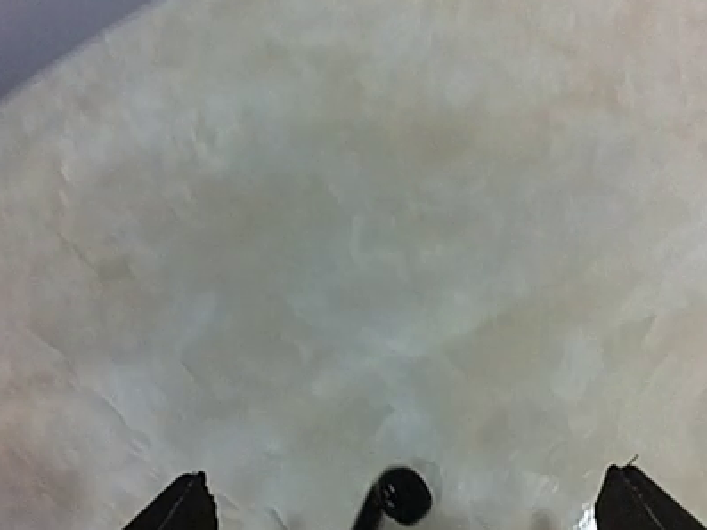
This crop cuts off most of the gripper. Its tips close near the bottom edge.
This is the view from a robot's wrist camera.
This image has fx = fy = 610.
The approach-axis offset between the TCP and the black earbud @ <399, 495> is 49 mm.
The lateral move that lines the hand up with the black earbud @ <399, 495> is 1 mm to the left.
